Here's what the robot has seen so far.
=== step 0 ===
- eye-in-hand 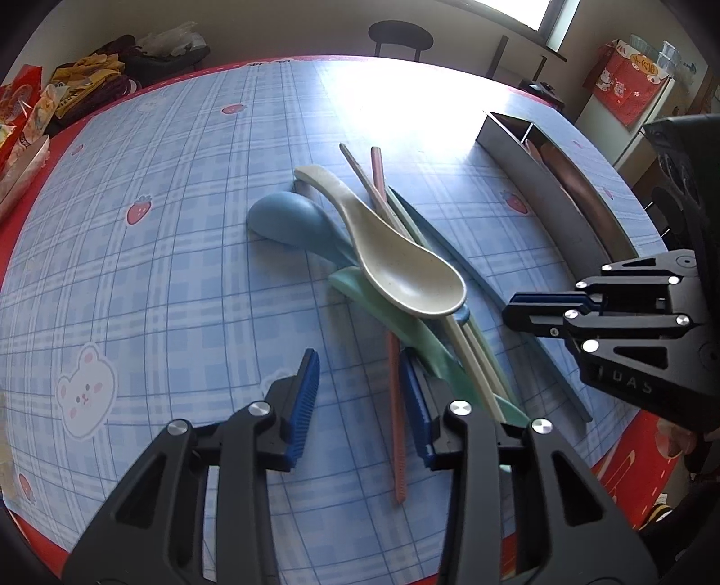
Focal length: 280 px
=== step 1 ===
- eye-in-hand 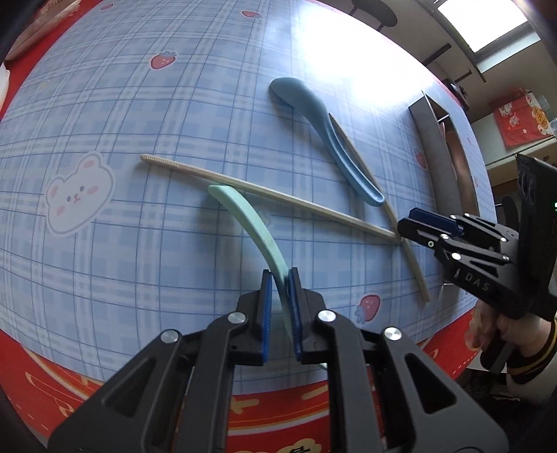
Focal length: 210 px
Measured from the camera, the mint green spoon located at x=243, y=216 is 4.5 in away.
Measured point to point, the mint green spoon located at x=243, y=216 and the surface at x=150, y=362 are 3.3 in apart.
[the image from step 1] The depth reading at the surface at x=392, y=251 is 7.2 in.
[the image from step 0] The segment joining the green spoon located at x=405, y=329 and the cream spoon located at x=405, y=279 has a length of 0.9 in.
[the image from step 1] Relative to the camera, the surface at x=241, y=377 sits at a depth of 4.6 in.
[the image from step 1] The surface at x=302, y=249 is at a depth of 5.9 in.
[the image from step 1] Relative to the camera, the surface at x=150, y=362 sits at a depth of 2.0 in.
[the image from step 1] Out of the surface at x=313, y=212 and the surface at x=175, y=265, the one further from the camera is the surface at x=313, y=212.
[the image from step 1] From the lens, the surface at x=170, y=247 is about 4.7 in away.
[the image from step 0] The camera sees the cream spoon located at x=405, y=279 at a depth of 5.0 in.
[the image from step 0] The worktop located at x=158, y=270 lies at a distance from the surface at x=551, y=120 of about 27.9 in.
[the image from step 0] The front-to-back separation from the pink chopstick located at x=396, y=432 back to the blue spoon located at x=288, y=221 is 1.3 in.
